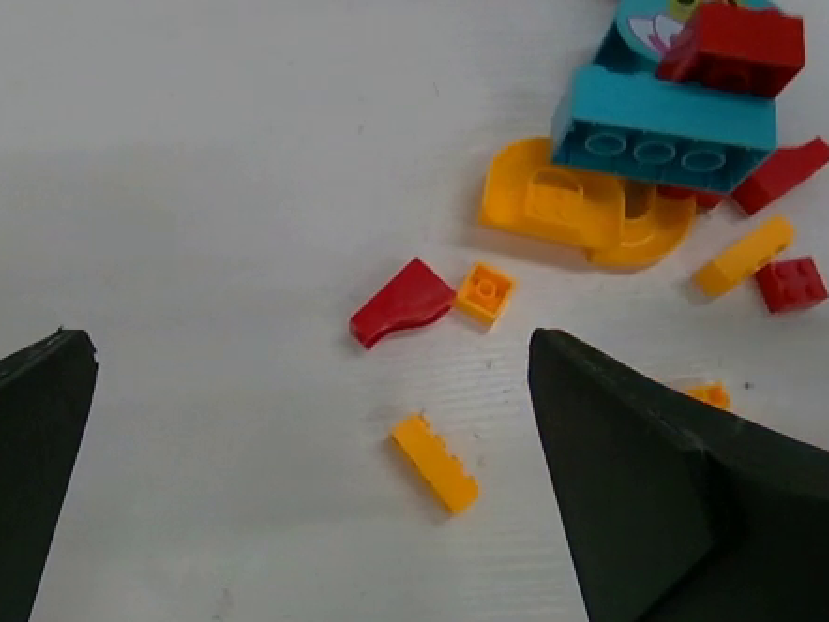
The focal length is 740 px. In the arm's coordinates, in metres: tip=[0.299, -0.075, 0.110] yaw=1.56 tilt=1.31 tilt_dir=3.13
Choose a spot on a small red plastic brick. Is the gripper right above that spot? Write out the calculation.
Small red plastic brick: at (417, 296)
Going straight down, the gripper lands at: (320, 438)
Error right in the picture ≈ 0.033 m
Error up in the picture ≈ 0.043 m
Picture right, in the arm's axes = (cos(yaw), sin(yaw)) = (cos(1.56), sin(1.56)) = (0.011, 1.000)
Picture up, in the arm's axes = (-sin(yaw), cos(yaw)) = (-1.000, 0.011)
Move = error right * picture right + error up * picture up = 0.033 * (0.011, 1.000) + 0.043 * (-1.000, 0.011) = (-0.043, 0.033) m
Target = tip + move = (0.299, -0.075) + (-0.043, 0.033) = (0.256, -0.042) m
Distance to move = sqrt((-0.043)^2 + 0.033^2) = 0.054 m
Lined up (within 0.02 m)? 0.054 >= 0.02, so no
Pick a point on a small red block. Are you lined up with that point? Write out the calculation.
Small red block: at (792, 165)
Going straight down, the gripper lands at: (320, 438)
Error right in the picture ≈ 0.168 m
Error up in the picture ≈ 0.090 m
Picture right, in the arm's axes = (cos(yaw), sin(yaw)) = (cos(1.56), sin(1.56)) = (0.011, 1.000)
Picture up, in the arm's axes = (-sin(yaw), cos(yaw)) = (-1.000, 0.011)
Move = error right * picture right + error up * picture up = 0.168 * (0.011, 1.000) + 0.090 * (-1.000, 0.011) = (-0.088, 0.169) m
Target = tip + move = (0.299, -0.075) + (-0.088, 0.169) = (0.211, 0.094) m
Distance to move = sqrt((-0.088)^2 + 0.169^2) = 0.191 m
Lined up (within 0.02 m)? 0.191 >= 0.02, so no
